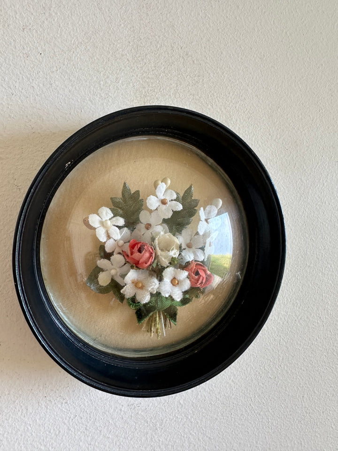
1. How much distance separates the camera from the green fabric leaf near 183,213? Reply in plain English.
21.4cm.
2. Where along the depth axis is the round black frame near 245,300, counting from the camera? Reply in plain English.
I'd estimate 23.2cm.
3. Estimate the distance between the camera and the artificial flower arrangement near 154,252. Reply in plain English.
Roughly 20.5cm from the viewpoint.
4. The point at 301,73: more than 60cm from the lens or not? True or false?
False
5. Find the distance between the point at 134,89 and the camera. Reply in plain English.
22.8cm from the camera.
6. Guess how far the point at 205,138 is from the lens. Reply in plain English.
Estimated at 22.3cm.
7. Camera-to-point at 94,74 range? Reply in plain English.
The depth is 22.4cm.
